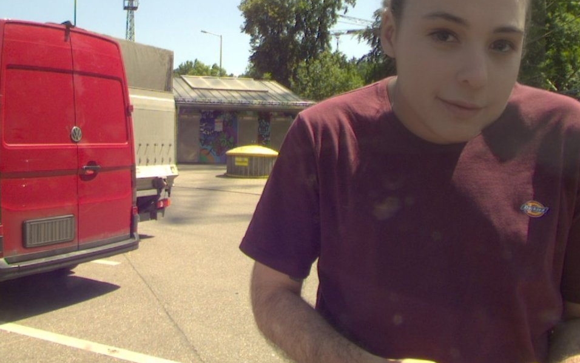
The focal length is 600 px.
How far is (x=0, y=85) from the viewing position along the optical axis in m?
4.47

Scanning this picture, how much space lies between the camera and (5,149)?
4.50 m

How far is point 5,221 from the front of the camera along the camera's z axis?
14.8ft

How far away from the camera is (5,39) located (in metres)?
4.51
